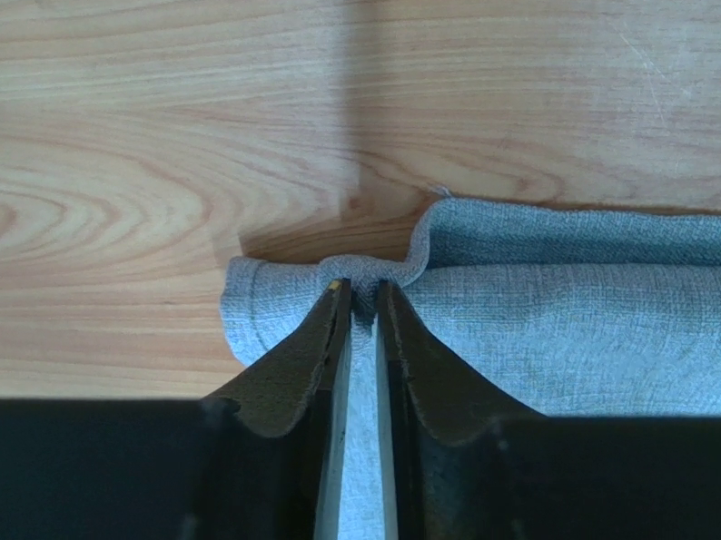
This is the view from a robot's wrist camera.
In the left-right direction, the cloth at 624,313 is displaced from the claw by 3 in right.
